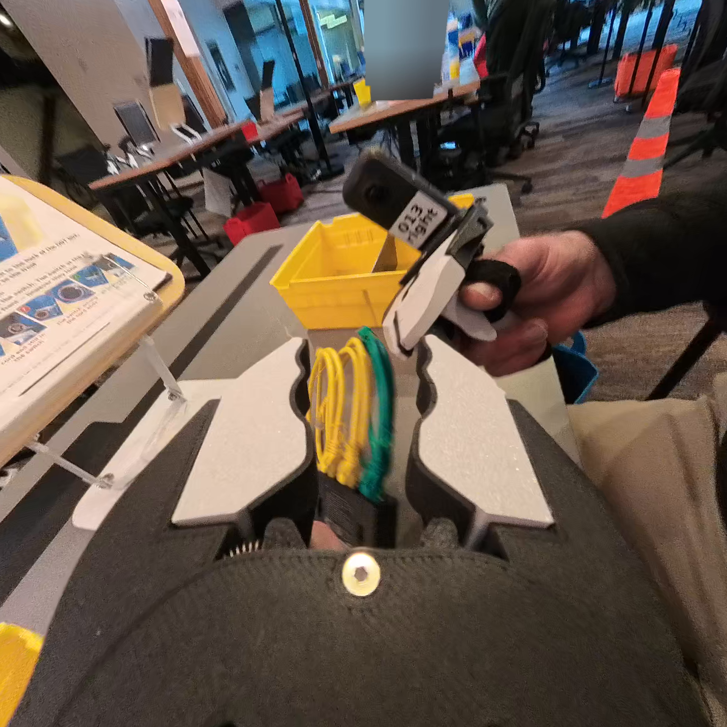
how far is it the bench seen at (244, 314) to the spot at pixel (138, 390)
[metres] Answer in a sentence. Answer: Measured point to point, the bench seen at (244, 314) and the spot at pixel (138, 390) are 0.23 meters apart.
Ranking the bench seen at (244, 314) and the spot at pixel (538, 152) by distance from the camera, which comes out farther? Answer in a sentence. Answer: For the bench seen at (244, 314) versus the spot at pixel (538, 152), the deeper object is the spot at pixel (538, 152).
How far away from the viewer does the spot at pixel (133, 465) sit in metres? Answer in a sentence. Answer: The estimated depth of the spot at pixel (133, 465) from the camera is 0.41 meters.
How far is it from the spot at pixel (538, 152) over to the spot at pixel (34, 152) in metres? Answer in a sentence. Answer: The distance separating the spot at pixel (538, 152) and the spot at pixel (34, 152) is roughly 7.48 meters.
What's the depth to the spot at pixel (138, 390) in metres? Answer in a sentence. Answer: The spot at pixel (138, 390) sits 0.54 meters from the camera.
What's the 3D distance the spot at pixel (591, 517) to the spot at pixel (148, 150) in metres? Answer in a sentence. Answer: Going straight from the spot at pixel (591, 517) to the spot at pixel (148, 150) covers 3.71 meters.
Does the spot at pixel (591, 517) lie beyond 0.02 meters of the camera? (yes/no) Answer: Yes
For this image, determine the depth of the spot at pixel (148, 150). [metres] Answer in a sentence. Answer: The spot at pixel (148, 150) sits 2.63 meters from the camera.
